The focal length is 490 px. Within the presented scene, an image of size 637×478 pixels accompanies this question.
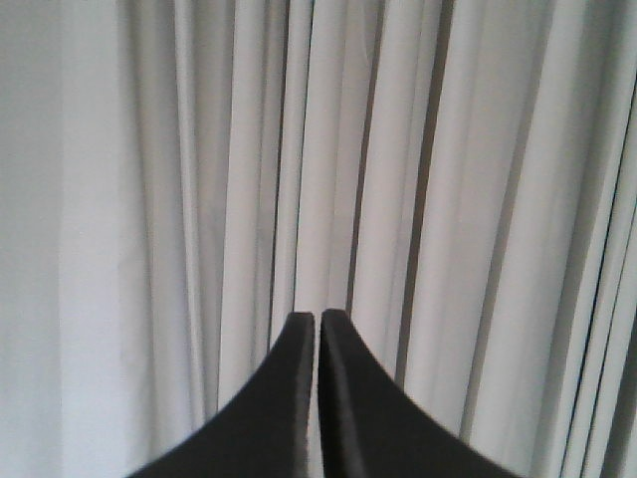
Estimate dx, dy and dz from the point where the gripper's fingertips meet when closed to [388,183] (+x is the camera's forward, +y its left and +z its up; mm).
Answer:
(713, -117, 96)

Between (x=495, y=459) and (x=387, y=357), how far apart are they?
0.852ft

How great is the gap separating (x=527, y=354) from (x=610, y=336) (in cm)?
13.8

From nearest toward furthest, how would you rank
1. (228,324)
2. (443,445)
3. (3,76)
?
(443,445), (3,76), (228,324)

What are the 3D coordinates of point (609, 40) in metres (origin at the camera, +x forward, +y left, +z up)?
(0.792, -0.461, 0.290)

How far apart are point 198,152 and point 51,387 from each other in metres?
0.466

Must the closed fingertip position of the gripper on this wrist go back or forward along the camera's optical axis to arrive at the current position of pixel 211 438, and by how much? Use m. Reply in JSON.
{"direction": "back", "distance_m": 0.053}

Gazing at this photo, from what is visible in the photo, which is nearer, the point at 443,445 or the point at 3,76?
the point at 443,445

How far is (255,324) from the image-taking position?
0.918m

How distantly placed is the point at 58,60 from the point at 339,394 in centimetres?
84.1

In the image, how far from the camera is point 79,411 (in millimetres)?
838

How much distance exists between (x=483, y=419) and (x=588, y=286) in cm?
29.7

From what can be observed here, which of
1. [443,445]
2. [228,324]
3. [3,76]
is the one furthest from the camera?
[228,324]

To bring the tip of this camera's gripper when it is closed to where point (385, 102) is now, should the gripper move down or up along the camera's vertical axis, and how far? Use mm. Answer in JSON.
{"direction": "up", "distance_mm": 225}

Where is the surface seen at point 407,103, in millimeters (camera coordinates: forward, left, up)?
(803, -143, 194)

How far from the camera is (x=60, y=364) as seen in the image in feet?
2.740

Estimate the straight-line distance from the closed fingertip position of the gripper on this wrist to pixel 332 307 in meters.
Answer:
0.790

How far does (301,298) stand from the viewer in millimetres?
859

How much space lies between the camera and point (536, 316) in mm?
864

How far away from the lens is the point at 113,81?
76.1 cm

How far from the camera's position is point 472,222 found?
2.820 ft

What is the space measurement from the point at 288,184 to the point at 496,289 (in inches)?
15.78

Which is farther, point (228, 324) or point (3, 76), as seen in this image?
point (228, 324)

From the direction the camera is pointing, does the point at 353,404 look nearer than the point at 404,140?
Yes

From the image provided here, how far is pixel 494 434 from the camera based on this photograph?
35.07 inches

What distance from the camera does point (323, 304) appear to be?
878 millimetres

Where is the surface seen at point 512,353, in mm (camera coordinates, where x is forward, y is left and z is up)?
(857, -332, -224)
